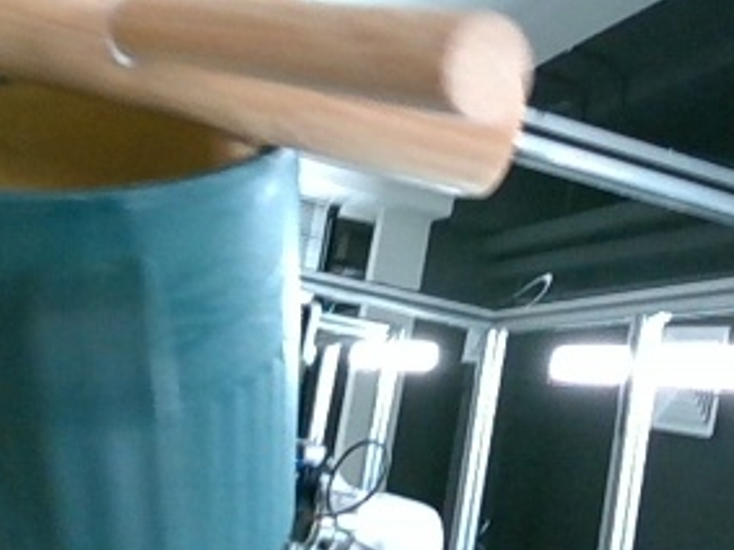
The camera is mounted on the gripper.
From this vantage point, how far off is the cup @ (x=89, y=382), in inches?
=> Approximately 5.8 inches.
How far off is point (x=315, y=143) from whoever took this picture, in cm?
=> Roughly 16.5 centimeters.
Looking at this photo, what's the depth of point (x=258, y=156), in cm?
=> Around 16.5 centimeters.
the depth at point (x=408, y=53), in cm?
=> Estimated at 11.9 centimeters.
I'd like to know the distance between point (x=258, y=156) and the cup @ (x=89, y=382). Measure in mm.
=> Approximately 45 millimeters.
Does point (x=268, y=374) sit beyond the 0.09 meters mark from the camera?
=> yes
